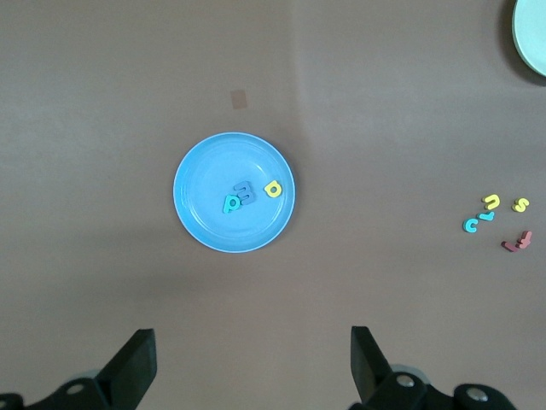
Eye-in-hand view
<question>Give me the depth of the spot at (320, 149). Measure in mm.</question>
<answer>560</answer>
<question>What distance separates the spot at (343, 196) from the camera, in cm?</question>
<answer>57.3</answer>
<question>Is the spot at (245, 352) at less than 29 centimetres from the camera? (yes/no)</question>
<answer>No.</answer>
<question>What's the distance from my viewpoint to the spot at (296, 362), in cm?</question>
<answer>61.5</answer>
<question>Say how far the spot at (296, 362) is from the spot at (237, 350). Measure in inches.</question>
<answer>4.4</answer>
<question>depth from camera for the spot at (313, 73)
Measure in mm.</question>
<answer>541</answer>
